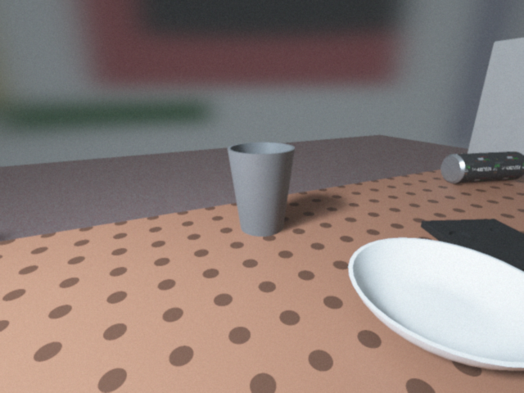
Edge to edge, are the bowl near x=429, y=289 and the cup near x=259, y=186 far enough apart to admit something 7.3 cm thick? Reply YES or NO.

YES

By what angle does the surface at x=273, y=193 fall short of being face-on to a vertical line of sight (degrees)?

83

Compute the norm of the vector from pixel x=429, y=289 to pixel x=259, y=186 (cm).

18.0

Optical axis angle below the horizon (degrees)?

20

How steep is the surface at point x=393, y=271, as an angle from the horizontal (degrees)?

34

